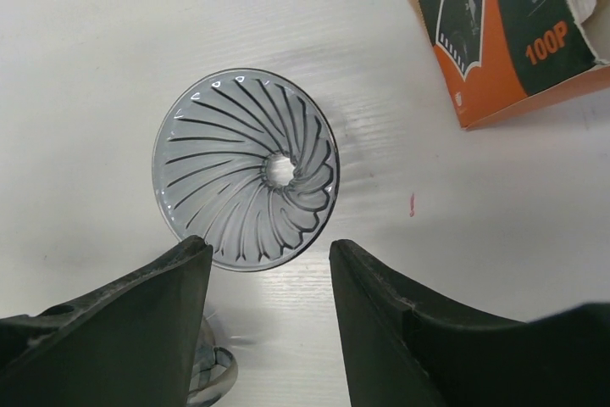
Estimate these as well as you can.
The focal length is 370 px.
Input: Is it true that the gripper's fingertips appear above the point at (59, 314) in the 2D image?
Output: Yes.
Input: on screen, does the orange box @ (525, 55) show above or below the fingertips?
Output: Above.
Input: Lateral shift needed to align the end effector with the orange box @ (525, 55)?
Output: Right 3.8 in.
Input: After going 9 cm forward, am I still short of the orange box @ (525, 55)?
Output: No.
